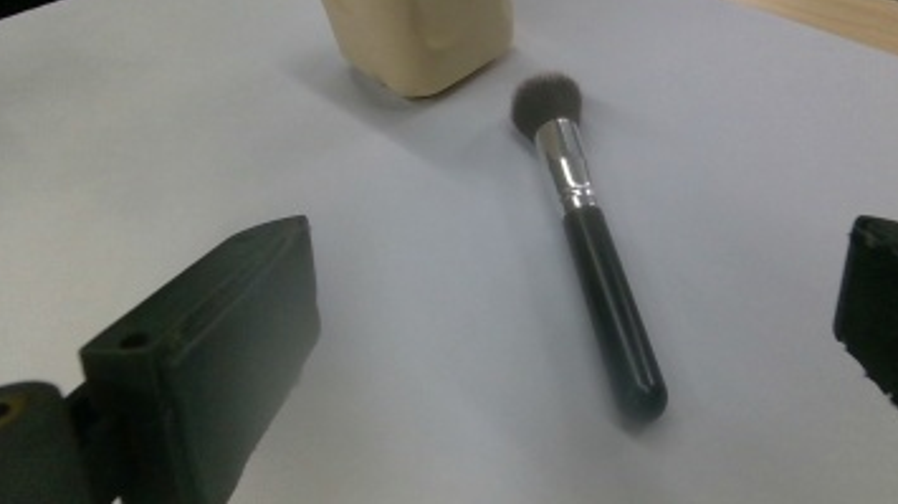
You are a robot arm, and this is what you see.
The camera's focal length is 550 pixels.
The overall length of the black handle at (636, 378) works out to 8 centimetres.
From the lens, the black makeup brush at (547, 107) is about 25 centimetres away.
